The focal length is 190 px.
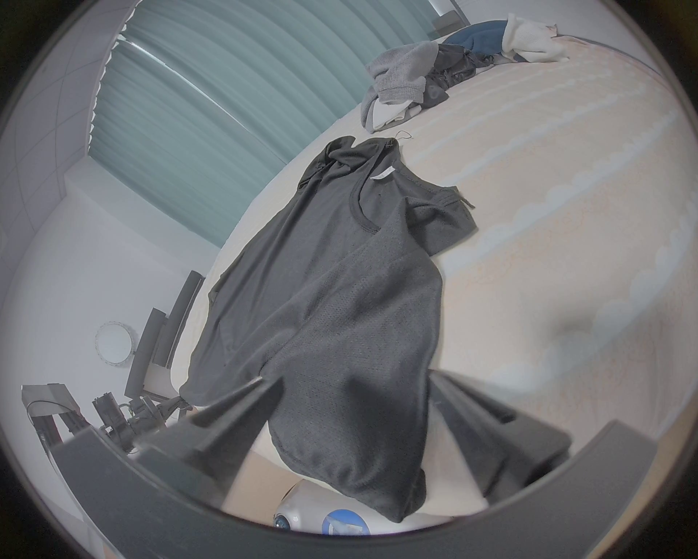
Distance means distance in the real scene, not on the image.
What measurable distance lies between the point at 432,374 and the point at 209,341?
41.6cm

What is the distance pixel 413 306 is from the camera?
0.391ft

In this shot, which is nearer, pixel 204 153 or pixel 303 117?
pixel 303 117

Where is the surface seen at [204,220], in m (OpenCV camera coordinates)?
(-1.841, -0.752, 1.988)

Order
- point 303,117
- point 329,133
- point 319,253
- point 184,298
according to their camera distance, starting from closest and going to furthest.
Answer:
point 319,253 < point 329,133 < point 303,117 < point 184,298

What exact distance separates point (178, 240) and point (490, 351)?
2955 millimetres

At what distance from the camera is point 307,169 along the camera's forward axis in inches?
14.54

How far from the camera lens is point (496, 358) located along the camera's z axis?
0.070 meters

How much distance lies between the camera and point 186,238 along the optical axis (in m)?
1.999

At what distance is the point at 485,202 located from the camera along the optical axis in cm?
11.1

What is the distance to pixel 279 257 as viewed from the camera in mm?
284

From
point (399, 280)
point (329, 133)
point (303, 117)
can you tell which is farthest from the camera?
point (303, 117)

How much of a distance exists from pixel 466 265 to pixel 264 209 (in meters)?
0.724

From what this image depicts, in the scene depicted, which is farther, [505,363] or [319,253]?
[319,253]

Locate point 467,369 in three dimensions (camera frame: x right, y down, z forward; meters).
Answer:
(0.057, 0.043, 0.077)

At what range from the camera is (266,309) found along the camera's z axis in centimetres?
23.2

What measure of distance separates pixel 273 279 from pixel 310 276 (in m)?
0.089

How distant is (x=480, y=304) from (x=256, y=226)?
2.119 ft

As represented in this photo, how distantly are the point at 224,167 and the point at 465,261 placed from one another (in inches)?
86.20

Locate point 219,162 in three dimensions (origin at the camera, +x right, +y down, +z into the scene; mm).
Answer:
(-1262, -1139, 1434)

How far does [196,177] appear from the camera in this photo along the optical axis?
1507 millimetres

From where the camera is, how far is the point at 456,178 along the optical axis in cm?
13.9
